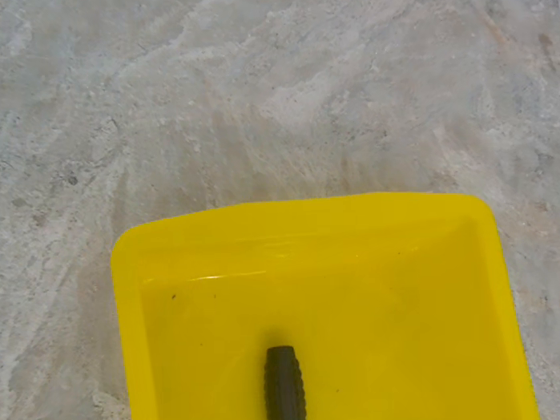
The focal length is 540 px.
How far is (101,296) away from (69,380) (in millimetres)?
41

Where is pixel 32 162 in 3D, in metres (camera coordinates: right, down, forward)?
(-0.132, -0.023, 0.289)

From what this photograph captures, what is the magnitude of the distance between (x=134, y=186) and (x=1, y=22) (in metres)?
0.11

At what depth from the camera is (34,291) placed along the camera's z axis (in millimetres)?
271

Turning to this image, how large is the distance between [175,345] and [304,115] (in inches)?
5.98

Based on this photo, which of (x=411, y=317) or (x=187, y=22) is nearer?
(x=411, y=317)

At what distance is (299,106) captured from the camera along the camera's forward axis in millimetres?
339

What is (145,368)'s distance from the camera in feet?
0.67

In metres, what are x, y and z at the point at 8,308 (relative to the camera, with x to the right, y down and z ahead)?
(-0.135, 0.047, 0.266)

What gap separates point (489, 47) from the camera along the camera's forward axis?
0.39 metres

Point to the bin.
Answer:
(304, 212)

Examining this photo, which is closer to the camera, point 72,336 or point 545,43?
point 72,336

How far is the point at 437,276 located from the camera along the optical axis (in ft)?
0.96

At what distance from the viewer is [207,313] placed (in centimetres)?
28.5

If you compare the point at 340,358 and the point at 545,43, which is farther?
the point at 545,43

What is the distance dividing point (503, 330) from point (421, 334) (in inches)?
2.77

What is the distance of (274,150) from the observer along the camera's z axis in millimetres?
327

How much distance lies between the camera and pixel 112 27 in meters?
0.32
